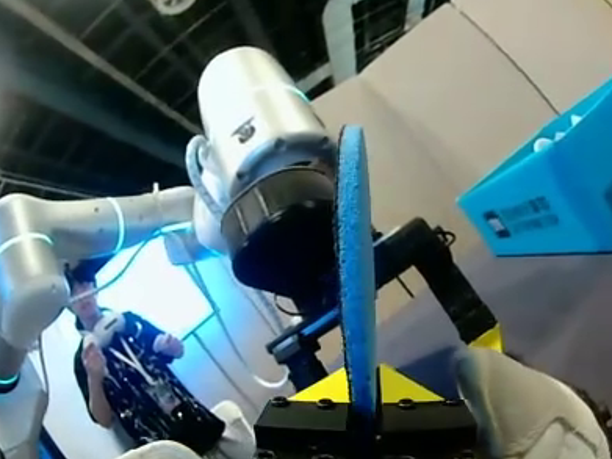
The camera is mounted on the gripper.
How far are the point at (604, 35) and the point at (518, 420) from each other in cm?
Roughly 221.6 centimeters
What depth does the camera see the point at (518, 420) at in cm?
Roughly 7.6 centimeters
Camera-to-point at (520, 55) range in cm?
Roughly 148.5 centimeters
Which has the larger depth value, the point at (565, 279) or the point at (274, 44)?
The point at (274, 44)
